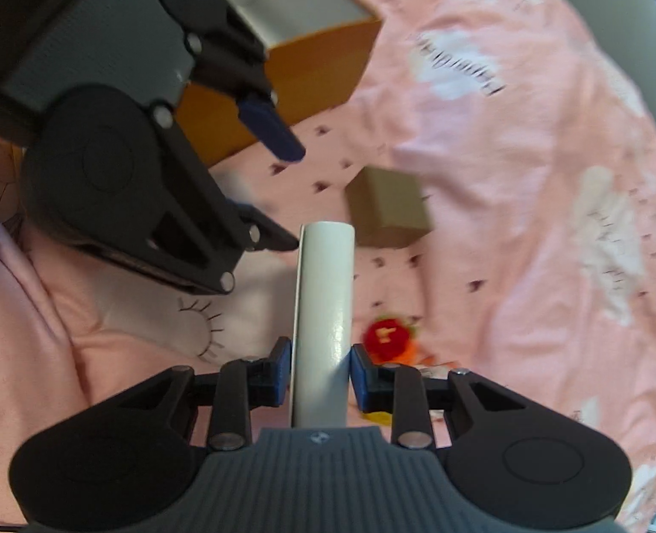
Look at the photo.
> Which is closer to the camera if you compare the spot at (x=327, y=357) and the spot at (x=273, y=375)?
Weighing the spot at (x=327, y=357) against the spot at (x=273, y=375) for camera distance, the nearer is the spot at (x=273, y=375).
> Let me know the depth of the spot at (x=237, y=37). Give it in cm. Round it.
In this image, the depth of the spot at (x=237, y=37) is roughly 12 cm.
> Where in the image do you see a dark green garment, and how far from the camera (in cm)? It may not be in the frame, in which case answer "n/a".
n/a
